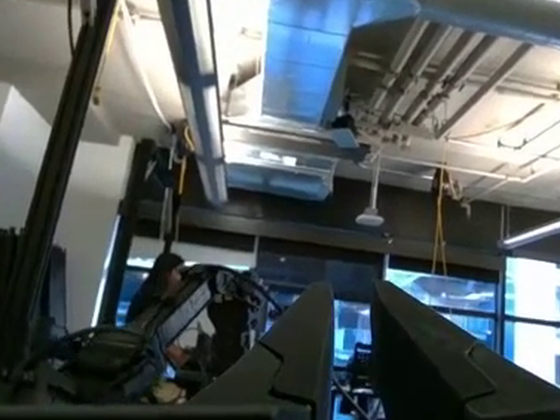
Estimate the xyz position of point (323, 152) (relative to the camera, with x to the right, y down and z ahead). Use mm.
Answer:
(338, -441, 3680)

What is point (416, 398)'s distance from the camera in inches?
2.93

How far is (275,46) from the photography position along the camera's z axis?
2447mm

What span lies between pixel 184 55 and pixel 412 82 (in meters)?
1.54

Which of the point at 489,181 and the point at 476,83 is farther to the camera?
the point at 489,181

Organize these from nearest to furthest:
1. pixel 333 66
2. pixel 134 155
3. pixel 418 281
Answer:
pixel 333 66
pixel 134 155
pixel 418 281

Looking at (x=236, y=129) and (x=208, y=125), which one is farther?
(x=236, y=129)

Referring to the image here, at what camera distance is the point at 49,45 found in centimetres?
352.5

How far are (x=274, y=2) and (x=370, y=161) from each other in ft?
6.90

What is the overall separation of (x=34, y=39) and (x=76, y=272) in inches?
66.78

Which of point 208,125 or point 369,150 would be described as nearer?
point 208,125

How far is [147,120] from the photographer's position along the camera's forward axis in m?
4.11

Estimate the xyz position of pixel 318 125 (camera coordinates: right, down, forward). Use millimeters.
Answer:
(261, -552, 3155)

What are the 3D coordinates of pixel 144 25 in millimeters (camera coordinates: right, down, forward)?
(-836, -1152, 3109)

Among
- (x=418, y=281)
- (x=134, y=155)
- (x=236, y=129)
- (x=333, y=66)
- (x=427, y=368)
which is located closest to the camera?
(x=427, y=368)

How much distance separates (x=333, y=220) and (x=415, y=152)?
3.830 feet

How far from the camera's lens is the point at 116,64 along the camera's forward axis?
3458mm

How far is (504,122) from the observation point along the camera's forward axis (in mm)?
3486

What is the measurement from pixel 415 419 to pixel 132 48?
3.57m

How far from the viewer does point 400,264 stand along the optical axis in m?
4.71

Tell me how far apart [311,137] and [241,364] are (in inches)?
145.63

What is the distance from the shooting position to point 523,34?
75.37 inches

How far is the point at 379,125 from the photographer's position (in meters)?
3.63
